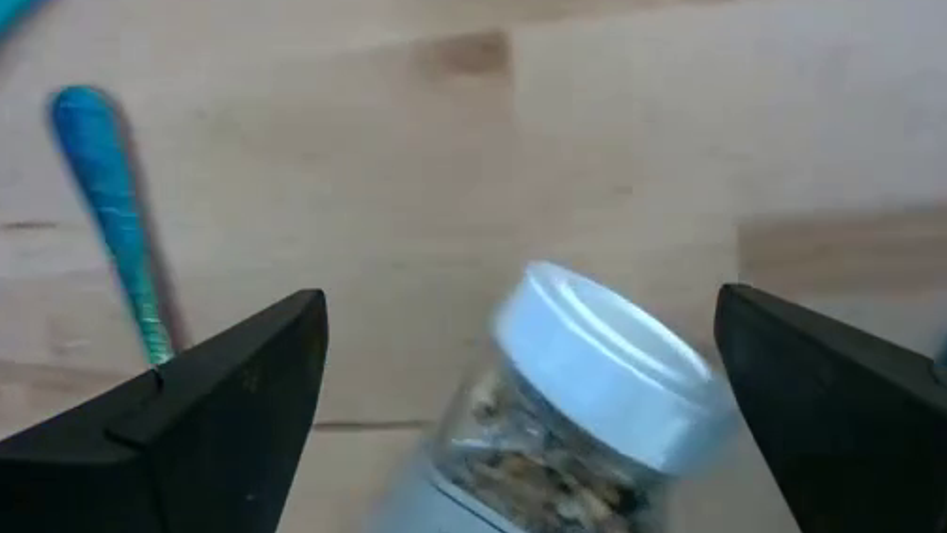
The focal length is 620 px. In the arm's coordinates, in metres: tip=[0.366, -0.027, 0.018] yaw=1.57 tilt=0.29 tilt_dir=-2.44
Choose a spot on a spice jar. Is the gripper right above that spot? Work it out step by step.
Spice jar: at (588, 415)
Where the gripper would land: (549, 287)
Offset right in the image ≈ 0.010 m
Offset up in the image ≈ -0.012 m
Image right, in the arm's axes = (cos(yaw), sin(yaw)) = (cos(1.57), sin(1.57)) = (0.001, 1.000)
Image up, in the arm's axes = (-sin(yaw), cos(yaw)) = (-1.000, 0.001)
Move = offset right × image right + offset up × image up = 0.010 × (0.001, 1.000) + (-0.012) × (-1.000, 0.001) = (0.012, 0.010) m
Target = tip + move = (0.366, -0.027) + (0.012, 0.010) = (0.378, -0.017) m
Length of the move = √(0.012² + 0.010²) = 0.016 m
Lined up (within 0.02 m)? 0.016 < 0.02, so yes
